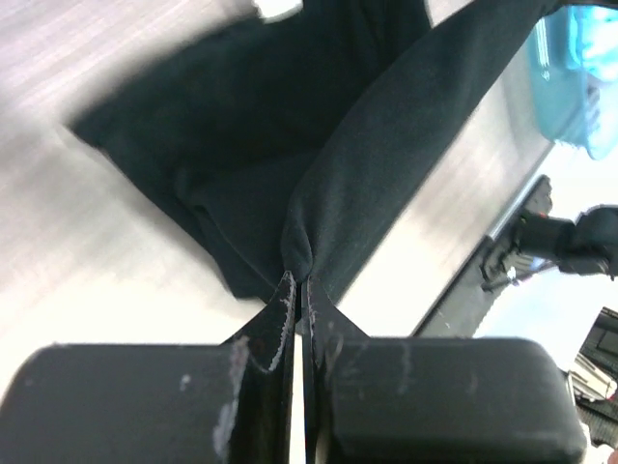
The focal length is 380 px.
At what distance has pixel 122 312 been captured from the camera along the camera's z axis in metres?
0.245

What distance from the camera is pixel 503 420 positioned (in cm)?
3.0

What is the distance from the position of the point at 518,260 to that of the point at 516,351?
0.606m

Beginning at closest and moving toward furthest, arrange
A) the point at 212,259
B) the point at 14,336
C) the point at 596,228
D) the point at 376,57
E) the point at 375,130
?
the point at 375,130
the point at 14,336
the point at 212,259
the point at 376,57
the point at 596,228

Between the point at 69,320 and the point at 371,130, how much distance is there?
20.8 centimetres

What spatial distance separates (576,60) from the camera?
50.3cm

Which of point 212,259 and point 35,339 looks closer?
point 35,339

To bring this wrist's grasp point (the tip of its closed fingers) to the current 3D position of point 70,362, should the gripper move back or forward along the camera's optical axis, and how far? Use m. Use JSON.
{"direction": "back", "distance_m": 0.116}

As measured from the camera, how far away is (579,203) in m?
0.710

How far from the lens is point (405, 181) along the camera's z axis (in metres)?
0.186

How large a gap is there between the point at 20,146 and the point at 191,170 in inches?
3.51

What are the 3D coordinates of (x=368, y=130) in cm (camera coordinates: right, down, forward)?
(2.9, -5.1, 18.7)

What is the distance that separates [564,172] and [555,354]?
399 millimetres

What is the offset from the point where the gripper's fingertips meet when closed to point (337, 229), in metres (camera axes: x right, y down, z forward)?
(0.016, -0.020, 0.020)

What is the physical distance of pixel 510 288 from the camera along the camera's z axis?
1.951 ft

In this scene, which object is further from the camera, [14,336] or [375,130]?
[14,336]

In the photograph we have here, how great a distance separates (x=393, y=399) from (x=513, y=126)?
563 mm

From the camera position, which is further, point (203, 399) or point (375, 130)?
point (375, 130)

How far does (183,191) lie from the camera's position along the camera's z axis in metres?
0.243

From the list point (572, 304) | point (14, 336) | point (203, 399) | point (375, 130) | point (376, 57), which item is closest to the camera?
point (203, 399)

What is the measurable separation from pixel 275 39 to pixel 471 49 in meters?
0.131

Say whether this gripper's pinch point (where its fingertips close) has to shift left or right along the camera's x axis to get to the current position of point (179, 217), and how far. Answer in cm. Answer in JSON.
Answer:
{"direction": "left", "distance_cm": 8.3}

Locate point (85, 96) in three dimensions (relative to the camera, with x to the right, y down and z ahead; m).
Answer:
(-0.125, -0.077, 0.209)

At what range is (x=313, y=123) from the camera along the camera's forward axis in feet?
0.968

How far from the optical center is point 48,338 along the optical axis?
0.222 meters

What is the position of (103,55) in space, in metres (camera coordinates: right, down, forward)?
(-0.116, -0.100, 0.210)

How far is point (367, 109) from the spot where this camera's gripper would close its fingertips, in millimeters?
96
